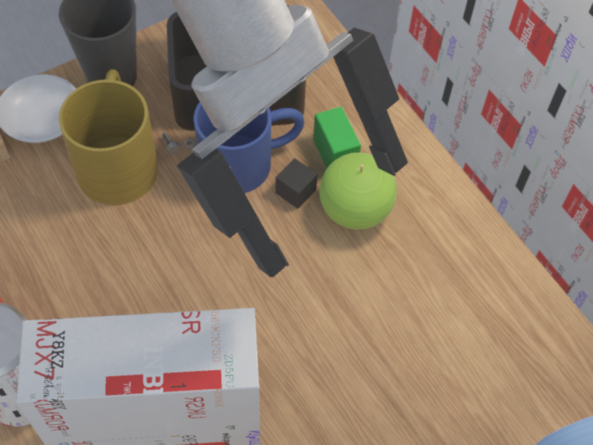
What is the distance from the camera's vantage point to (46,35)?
200.6 centimetres

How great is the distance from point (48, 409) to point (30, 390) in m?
0.022

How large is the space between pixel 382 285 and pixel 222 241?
0.163 metres

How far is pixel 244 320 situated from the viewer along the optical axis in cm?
67.4

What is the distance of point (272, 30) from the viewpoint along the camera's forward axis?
21.55 inches

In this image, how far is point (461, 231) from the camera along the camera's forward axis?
0.943 metres

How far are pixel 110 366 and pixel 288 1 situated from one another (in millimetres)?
575

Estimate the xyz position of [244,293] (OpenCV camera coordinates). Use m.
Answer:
(-0.049, 0.068, 0.902)

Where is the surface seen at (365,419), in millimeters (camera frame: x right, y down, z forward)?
(61, 175, 843)

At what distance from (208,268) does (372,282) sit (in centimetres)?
15.9

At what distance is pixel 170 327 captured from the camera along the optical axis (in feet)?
2.199

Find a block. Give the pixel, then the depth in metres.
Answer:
(334, 135), 0.940 metres

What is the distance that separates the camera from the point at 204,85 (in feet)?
1.845

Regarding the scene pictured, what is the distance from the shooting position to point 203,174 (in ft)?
1.901

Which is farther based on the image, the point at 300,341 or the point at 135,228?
the point at 135,228

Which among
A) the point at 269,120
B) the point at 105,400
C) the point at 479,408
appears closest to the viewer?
the point at 105,400

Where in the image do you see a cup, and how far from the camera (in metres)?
(101, 25), 0.999 metres

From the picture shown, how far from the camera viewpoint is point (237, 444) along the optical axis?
29.83 inches

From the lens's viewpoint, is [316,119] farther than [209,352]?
Yes
